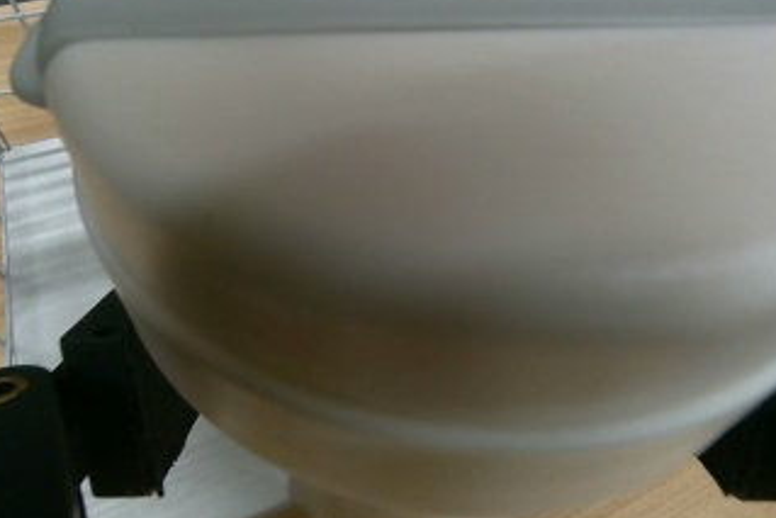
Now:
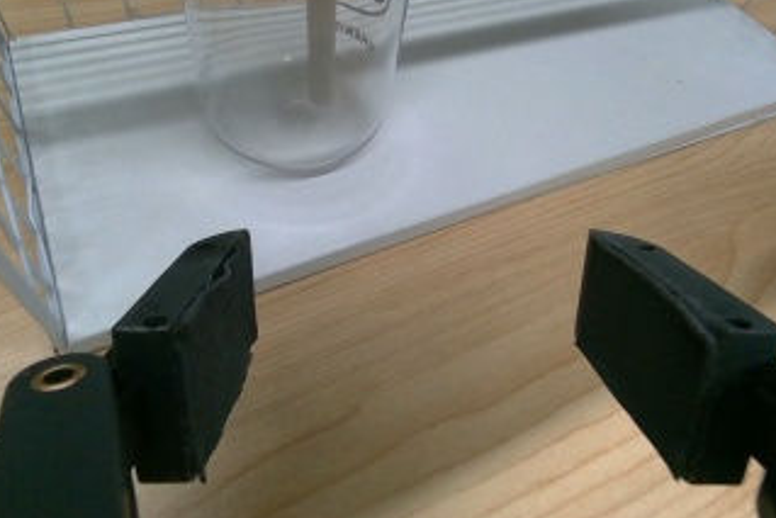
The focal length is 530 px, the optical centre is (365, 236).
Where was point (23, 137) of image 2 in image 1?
[7, 285]
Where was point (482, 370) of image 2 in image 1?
out of view
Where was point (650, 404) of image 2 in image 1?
on the gripper
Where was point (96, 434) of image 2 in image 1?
on the gripper
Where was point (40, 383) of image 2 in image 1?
on the gripper
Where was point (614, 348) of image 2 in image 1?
on the gripper
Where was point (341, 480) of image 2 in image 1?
out of view
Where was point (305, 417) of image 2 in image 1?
out of view
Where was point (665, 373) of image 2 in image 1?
on the gripper
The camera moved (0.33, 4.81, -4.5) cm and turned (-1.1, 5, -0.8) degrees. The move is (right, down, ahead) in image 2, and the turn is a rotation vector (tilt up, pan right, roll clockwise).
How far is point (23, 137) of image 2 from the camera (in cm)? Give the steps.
Match in image 1: (7, 285)
Lens distortion: small
Without the rotation = (7, 285) rotated by (1.1, -5, 0.8) degrees = (-65, 272)
Shift in y = 272 - 137 = 135 px
Pixels from centre = 272 - 236 = 36 px
Depth = (focal length * move down - pixels from centre * move ahead) / shift = (530 * 4.81 - 36 * (-4.5)) / 135 = (2549.3 - (-162)) / 135 = 2711.3 / 135 = 20.1 cm
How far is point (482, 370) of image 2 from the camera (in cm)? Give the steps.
Match in image 1: out of view, so can't triangulate
Estimated depth ~ 18.3 cm
